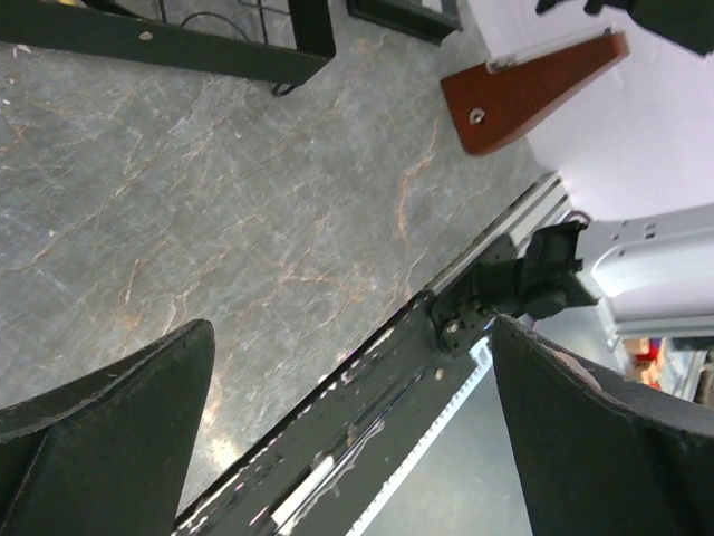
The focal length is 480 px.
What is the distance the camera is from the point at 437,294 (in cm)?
55.0

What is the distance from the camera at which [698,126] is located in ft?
2.071

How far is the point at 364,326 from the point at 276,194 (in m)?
0.153

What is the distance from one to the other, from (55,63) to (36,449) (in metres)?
0.358

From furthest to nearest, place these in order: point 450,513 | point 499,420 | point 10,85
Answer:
point 499,420 → point 450,513 → point 10,85

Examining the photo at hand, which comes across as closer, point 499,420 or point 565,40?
point 565,40

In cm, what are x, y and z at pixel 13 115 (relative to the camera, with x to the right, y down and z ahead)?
(-22.6, -10.0, 31.5)

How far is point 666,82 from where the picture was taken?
24.75 inches

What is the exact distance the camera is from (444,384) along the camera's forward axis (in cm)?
53.1

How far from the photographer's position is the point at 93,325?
1.069 ft

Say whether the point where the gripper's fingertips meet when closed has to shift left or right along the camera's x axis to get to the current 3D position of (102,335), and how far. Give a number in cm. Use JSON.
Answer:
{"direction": "left", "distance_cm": 17.2}

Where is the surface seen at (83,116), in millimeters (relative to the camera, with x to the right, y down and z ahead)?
(-196, -108, 342)

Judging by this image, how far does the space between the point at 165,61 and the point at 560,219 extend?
629 millimetres

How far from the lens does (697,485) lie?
0.059m

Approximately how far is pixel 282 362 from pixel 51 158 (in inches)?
9.04

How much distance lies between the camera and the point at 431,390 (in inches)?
20.38

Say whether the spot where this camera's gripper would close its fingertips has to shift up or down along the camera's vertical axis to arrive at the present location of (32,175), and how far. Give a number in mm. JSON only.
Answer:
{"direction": "up", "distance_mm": 80}

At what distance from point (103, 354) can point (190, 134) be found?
7.23 inches

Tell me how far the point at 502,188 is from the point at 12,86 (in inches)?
22.12

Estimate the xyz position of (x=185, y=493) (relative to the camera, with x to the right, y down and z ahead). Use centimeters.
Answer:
(-12.4, 16.3, 34.7)

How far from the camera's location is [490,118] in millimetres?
595

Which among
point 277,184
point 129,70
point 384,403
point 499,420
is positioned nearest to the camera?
point 129,70

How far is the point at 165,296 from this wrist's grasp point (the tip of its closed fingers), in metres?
0.253

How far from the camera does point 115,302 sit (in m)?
0.337

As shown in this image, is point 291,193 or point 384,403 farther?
point 384,403

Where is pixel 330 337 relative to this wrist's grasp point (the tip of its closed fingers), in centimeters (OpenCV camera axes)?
(-2.2, 4.6, 30.1)

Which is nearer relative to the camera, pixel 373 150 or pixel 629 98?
pixel 373 150
